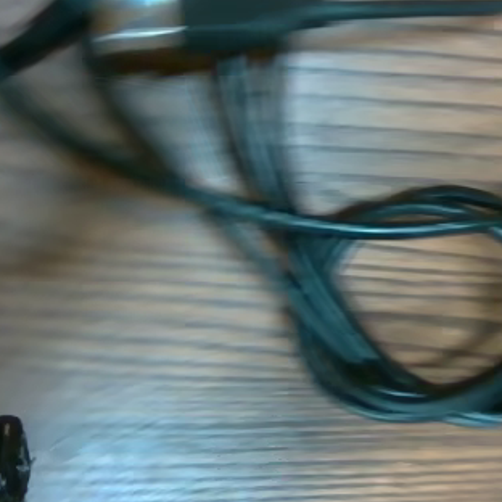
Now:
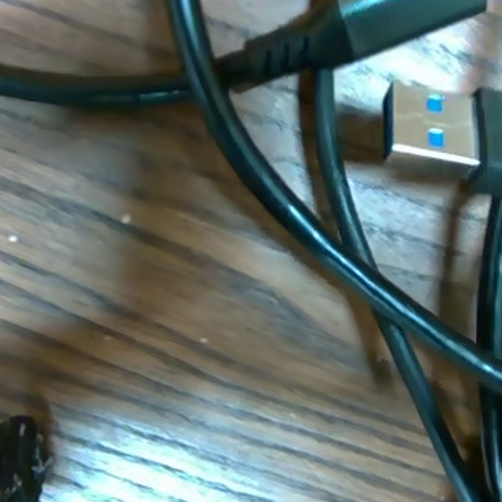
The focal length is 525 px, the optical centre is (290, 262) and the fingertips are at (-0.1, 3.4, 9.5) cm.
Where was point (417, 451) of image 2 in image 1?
[245, 274]
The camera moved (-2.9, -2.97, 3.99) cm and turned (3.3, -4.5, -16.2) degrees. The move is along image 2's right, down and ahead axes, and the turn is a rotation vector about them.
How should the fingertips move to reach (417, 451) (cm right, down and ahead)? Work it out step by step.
Same point in image 1: (245, 274)
Lens distortion: small
With the camera's turn undone = (245, 274) rotated by (-3.3, 4.5, 16.2) degrees = (280, 297)
Shift in y = 297 - 451 = -154 px
Pixels from centre = 297 - 262 = 35 px
Depth = (focal length * move down - pixels from centre * move ahead) / shift = (525 * (-2.97) - 35 * 3.99) / (-154) = (-1559.25 - 139.65) / (-154) = -1698.9 / (-154) = 11.0 cm
Right of the camera = (x - centre x) * depth / focal length = (417 - 290) * 11.0 / 525 = 2.7 cm
Down from the camera = (y - centre y) * depth / focal length = (451 - 262) * 11.0 / 525 = 4.0 cm
Offset = (right, down, depth) - fingertips = (2.7, 4.0, 11.0) - (-0.1, 3.4, 9.5) = (2.8, 0.6, 1.5) cm
Would closing now pinch that exact spot? maybe
